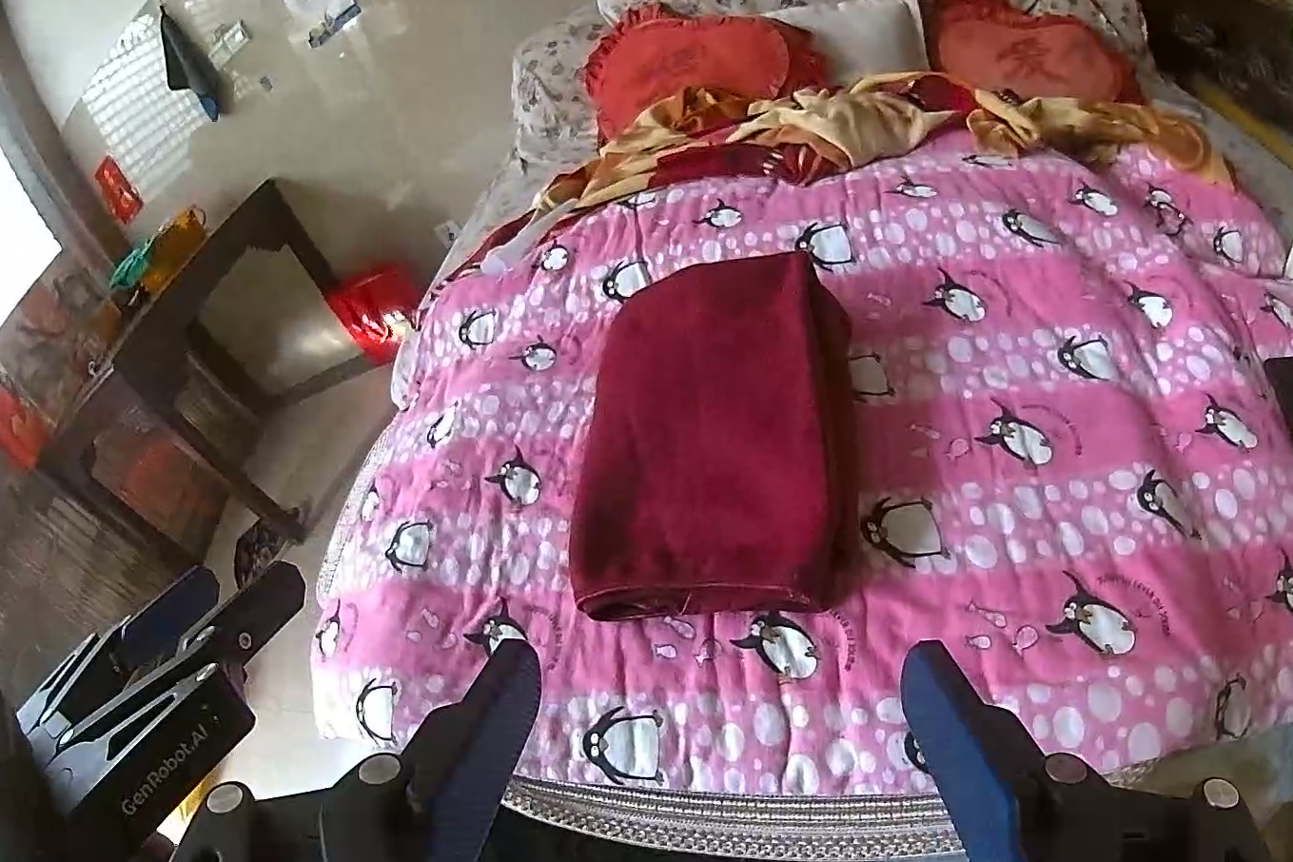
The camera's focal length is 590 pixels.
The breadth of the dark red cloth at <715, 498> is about 0.183 metres.
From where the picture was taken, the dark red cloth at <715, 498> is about 0.371 metres away.
